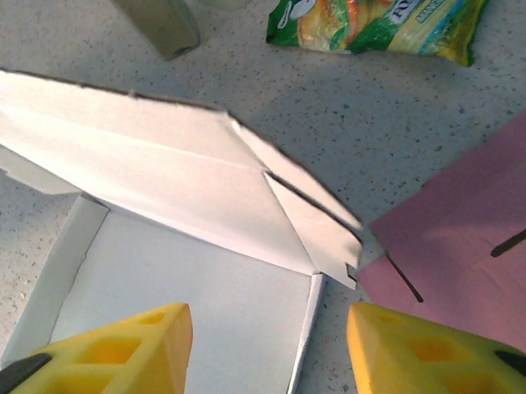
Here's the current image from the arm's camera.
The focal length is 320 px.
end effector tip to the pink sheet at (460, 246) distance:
0.143 m
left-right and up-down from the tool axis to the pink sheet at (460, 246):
0.110 m to the right / 0.032 m down
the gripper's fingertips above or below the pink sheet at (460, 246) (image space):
below
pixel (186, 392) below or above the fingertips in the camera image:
below
